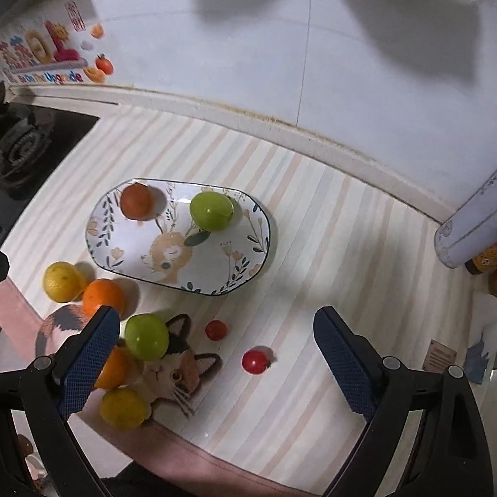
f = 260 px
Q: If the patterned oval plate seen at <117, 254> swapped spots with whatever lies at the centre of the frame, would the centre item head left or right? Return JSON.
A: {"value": "left"}
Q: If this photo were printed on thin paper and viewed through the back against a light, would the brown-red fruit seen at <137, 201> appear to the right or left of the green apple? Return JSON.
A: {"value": "right"}
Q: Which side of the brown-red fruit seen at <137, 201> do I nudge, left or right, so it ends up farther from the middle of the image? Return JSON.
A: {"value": "right"}
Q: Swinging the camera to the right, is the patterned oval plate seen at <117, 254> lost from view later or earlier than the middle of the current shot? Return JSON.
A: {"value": "earlier"}
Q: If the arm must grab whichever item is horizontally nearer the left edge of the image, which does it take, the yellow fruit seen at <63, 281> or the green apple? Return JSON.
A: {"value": "the yellow fruit"}
